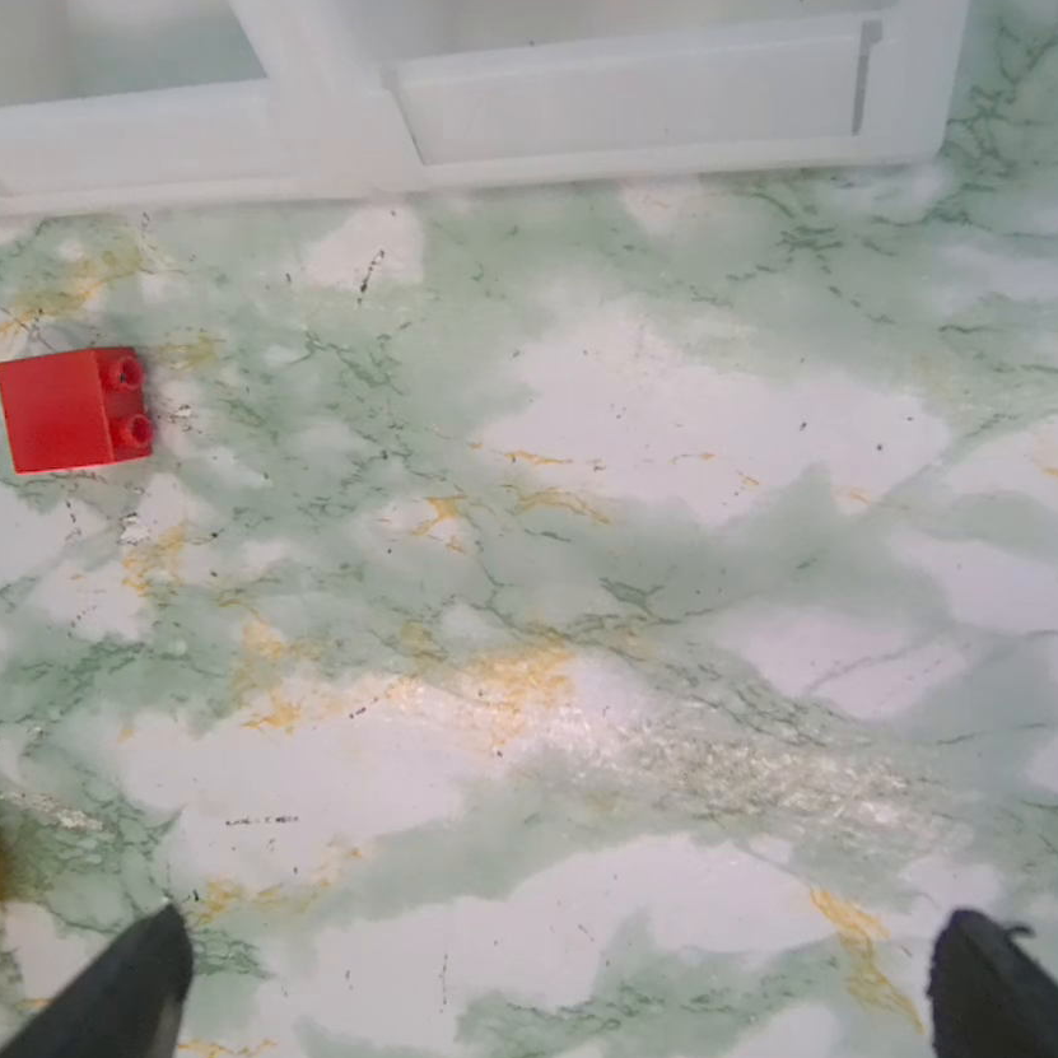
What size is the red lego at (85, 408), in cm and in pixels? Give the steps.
True size ≈ 4.2 cm
Edges: (5, 421), (142, 399)
Size in the image = sqrt((142 - 5)^2 + (421 - 399)^2) = 139 px
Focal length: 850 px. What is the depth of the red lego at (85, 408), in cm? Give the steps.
Depth = focal length * true size / size in the image = 850 * 4.2 / 139 = 25.7 cm
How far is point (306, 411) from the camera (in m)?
0.244
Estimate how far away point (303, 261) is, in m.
0.237
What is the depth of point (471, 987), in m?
0.254
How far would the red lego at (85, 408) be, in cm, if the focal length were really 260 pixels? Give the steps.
Depth = focal length * true size / size in the image = 260 * 4.2 / 139 = 7.9 cm
